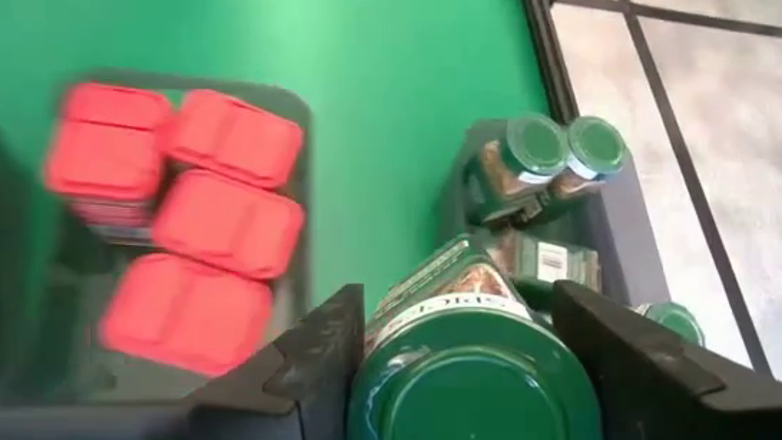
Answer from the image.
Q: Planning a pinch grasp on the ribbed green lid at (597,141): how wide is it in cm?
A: 4.6
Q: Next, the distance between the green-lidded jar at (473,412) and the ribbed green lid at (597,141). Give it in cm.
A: 28.3
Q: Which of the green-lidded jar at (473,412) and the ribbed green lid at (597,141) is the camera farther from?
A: ribbed green lid
